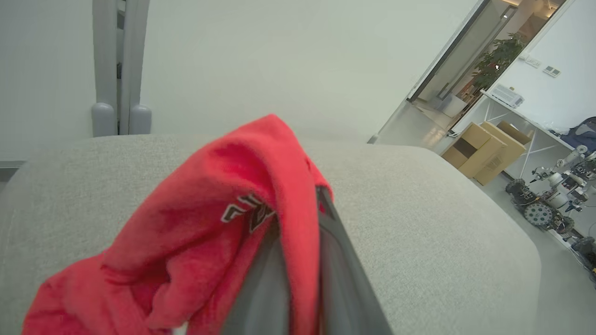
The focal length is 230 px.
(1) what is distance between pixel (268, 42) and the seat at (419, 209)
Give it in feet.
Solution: 1.6 ft
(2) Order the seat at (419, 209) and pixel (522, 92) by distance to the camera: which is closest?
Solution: the seat at (419, 209)
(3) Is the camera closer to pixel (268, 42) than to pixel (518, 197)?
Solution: yes
